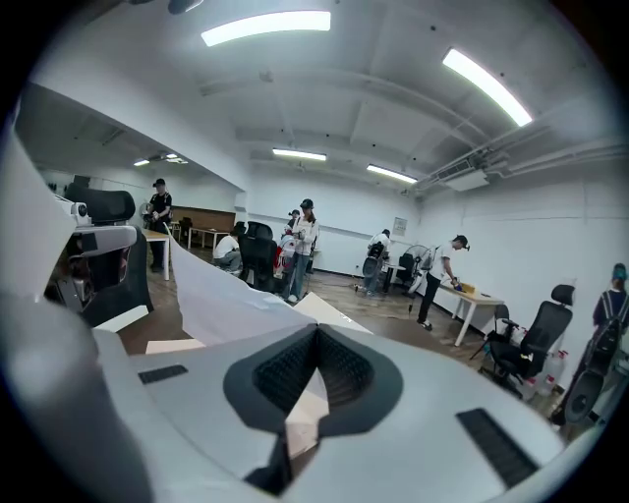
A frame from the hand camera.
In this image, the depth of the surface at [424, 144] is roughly 2.3 meters.
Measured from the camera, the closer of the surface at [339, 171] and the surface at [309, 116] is the surface at [309, 116].
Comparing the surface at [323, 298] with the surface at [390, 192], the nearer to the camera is the surface at [323, 298].
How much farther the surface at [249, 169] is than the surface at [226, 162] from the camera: 1.1 meters.
